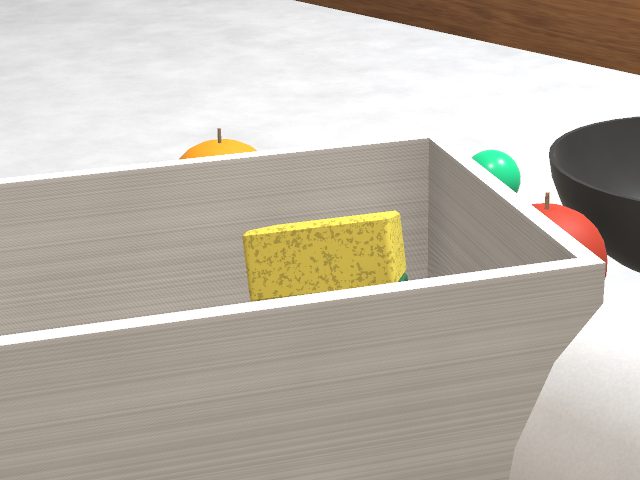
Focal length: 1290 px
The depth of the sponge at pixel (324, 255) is 57.0 centimetres.
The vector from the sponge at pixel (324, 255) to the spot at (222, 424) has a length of 9.3 centimetres.
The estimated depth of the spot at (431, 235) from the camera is 73.0 centimetres.
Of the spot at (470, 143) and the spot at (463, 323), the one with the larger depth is the spot at (470, 143).
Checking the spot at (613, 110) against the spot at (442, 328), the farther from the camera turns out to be the spot at (613, 110).
